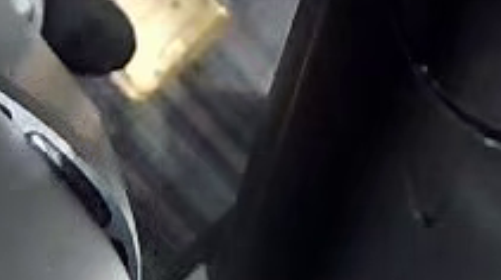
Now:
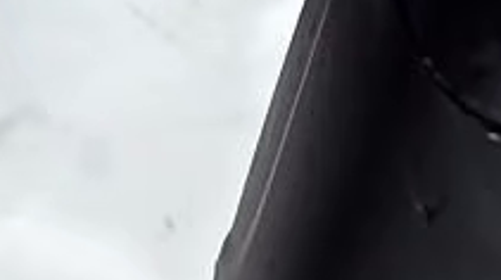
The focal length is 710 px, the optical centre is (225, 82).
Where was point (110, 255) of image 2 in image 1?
out of view
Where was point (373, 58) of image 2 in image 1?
on the gripper
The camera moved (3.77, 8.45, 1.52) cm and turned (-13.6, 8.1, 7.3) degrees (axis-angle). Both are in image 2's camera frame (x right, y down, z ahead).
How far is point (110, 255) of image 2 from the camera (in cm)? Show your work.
In image 1: out of view, so can't triangulate
Estimated depth ≈ 30.9 cm
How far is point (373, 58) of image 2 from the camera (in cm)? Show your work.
In image 1: it moves with the camera, so can't triangulate
Estimated depth ≈ 5.0 cm
